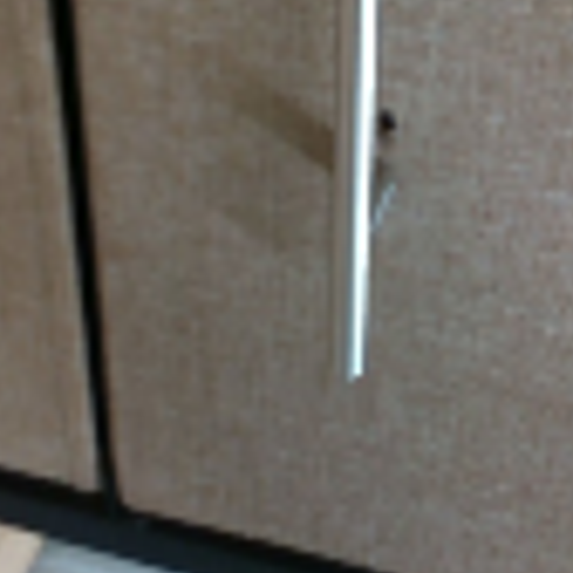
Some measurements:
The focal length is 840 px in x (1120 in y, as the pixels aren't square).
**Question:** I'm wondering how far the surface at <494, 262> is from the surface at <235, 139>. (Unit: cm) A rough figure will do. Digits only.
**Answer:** 9

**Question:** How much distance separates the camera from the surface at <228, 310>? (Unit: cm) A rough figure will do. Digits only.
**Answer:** 30

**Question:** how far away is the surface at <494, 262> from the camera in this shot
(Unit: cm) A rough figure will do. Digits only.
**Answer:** 26

